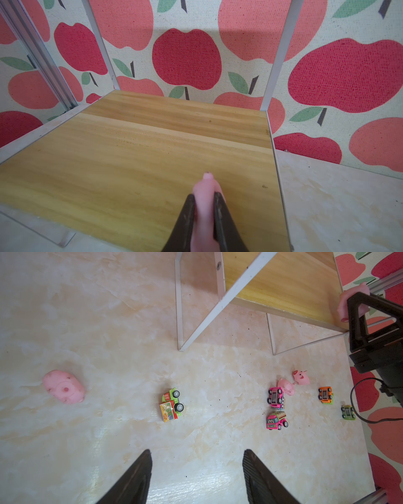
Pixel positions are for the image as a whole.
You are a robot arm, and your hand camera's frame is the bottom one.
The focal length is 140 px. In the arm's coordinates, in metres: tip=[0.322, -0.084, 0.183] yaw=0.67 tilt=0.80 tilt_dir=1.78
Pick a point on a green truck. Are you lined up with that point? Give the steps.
Green truck: at (172, 404)
Spot straight below the gripper: (158, 427)
Gap right in the image ≈ 0.016 m
Gap up in the image ≈ 0.036 m
Image right, in the arm's axes = (cos(yaw), sin(yaw)) = (cos(0.67), sin(0.67)) = (0.784, 0.621)
Image up, in the arm's axes = (-sin(yaw), cos(yaw)) = (-0.621, 0.784)
Move = gap right * image right + gap up * image up = 0.016 * (0.784, 0.621) + 0.036 * (-0.621, 0.784) = (-0.010, 0.038) m
New position = tip + move = (0.322, -0.084) + (-0.010, 0.038) = (0.312, -0.046) m
Length of the move = sqrt((-0.010)^2 + 0.038^2) = 0.039 m
Lined up (within 0.02 m)? 0.039 >= 0.02, so no
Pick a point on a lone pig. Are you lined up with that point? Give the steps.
Lone pig: at (63, 387)
Spot straight below the gripper: (158, 427)
Gap right in the image ≈ -0.130 m
Gap up in the image ≈ 0.055 m
Image right, in the arm's axes = (cos(yaw), sin(yaw)) = (cos(0.67), sin(0.67)) = (0.784, 0.621)
Image up, in the arm's axes = (-sin(yaw), cos(yaw)) = (-0.621, 0.784)
Move = gap right * image right + gap up * image up = -0.130 * (0.784, 0.621) + 0.055 * (-0.621, 0.784) = (-0.136, -0.038) m
New position = tip + move = (0.322, -0.084) + (-0.136, -0.038) = (0.186, -0.122) m
Length of the move = sqrt((-0.136)^2 + (-0.038)^2) = 0.141 m
Lined up (within 0.02 m)? 0.141 >= 0.02, so no
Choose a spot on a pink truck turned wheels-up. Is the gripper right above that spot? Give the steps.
Pink truck turned wheels-up: at (275, 395)
Spot straight below the gripper: (158, 427)
Gap right in the image ≈ 0.279 m
Gap up in the image ≈ 0.061 m
Image right, in the arm's axes = (cos(yaw), sin(yaw)) = (cos(0.67), sin(0.67)) = (0.784, 0.621)
Image up, in the arm's axes = (-sin(yaw), cos(yaw)) = (-0.621, 0.784)
Move = gap right * image right + gap up * image up = 0.279 * (0.784, 0.621) + 0.061 * (-0.621, 0.784) = (0.181, 0.221) m
New position = tip + move = (0.322, -0.084) + (0.181, 0.221) = (0.503, 0.137) m
Length of the move = sqrt(0.181^2 + 0.221^2) = 0.286 m
Lined up (within 0.02 m)? 0.286 >= 0.02, so no
